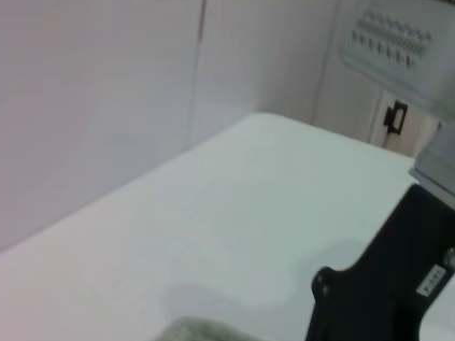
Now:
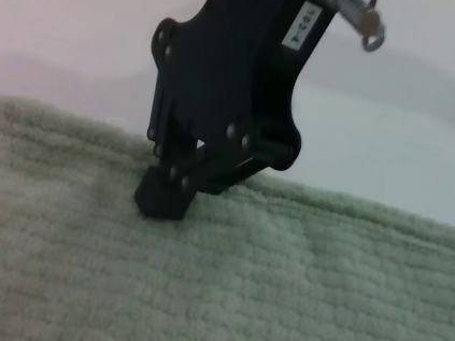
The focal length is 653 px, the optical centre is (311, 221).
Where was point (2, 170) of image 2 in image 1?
out of view
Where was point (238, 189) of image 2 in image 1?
out of view
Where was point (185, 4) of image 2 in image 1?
[320, 252]
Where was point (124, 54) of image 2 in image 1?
[276, 289]
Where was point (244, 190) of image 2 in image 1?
out of view
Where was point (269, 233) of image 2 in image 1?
out of view
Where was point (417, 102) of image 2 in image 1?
out of view
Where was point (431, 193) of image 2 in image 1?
out of view
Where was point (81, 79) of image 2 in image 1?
[246, 306]
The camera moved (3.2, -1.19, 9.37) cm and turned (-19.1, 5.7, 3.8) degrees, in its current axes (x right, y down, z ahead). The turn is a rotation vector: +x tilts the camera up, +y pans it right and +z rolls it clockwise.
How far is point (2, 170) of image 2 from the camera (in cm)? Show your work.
Same point in image 1: out of view, so can't triangulate
Depth ≈ 28.6 cm
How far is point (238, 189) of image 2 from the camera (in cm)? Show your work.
Same point in image 1: out of view, so can't triangulate
Depth ≈ 31.0 cm
